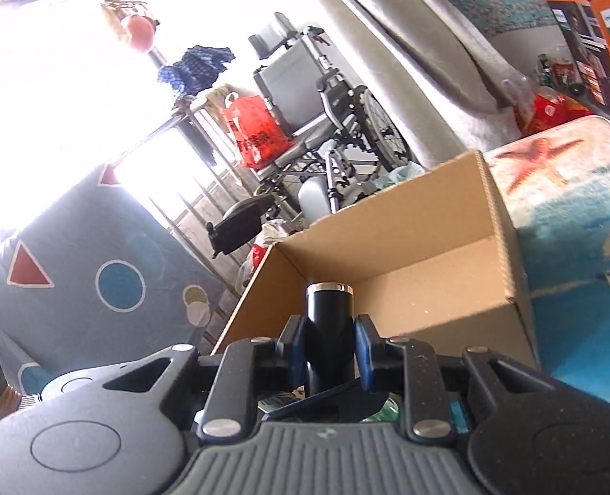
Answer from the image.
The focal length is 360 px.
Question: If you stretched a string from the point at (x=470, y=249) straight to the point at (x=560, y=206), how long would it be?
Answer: 0.13m

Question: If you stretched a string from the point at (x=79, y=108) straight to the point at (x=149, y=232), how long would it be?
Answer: 0.94m

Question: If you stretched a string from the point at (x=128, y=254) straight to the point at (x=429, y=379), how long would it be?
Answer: 1.57m

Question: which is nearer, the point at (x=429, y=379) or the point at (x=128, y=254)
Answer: the point at (x=429, y=379)

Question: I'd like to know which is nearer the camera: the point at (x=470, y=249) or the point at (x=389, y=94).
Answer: the point at (x=470, y=249)

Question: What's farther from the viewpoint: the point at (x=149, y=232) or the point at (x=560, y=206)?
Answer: the point at (x=149, y=232)

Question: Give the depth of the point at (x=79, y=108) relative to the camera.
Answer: 1.64m

